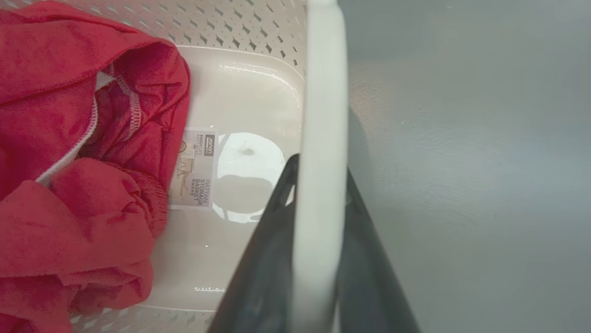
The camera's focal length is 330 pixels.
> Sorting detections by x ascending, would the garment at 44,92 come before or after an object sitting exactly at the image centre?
before
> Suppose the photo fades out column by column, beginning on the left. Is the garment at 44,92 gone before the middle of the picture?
yes
